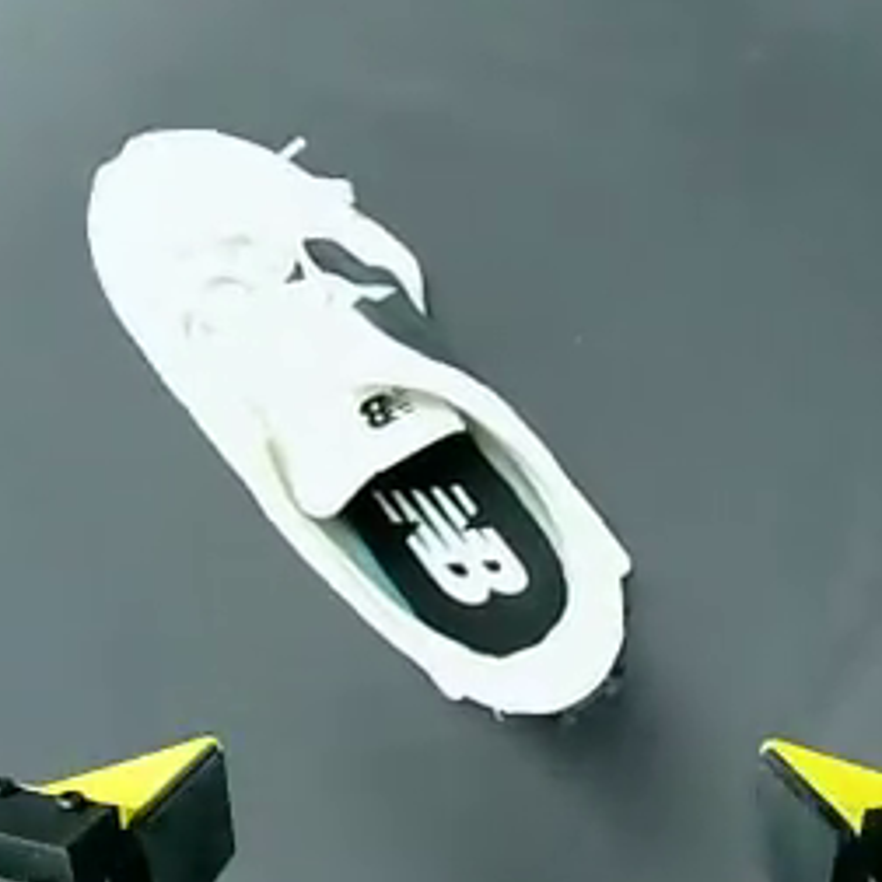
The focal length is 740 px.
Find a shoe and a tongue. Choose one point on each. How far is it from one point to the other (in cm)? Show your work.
Shoe: at (274, 306), depth ≈ 22.9 cm
Tongue: at (337, 446), depth ≈ 21.1 cm
Offset across the image ≈ 5.4 cm
Depth offset = 22.9 - 21.1 = 1.8 cm
Total distance = √(offset across the image² + depth offset²) = √(5.4² + 1.8²) = 5.7 cm
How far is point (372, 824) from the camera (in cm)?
29.5
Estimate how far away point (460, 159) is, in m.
0.310
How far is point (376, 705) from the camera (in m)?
0.298
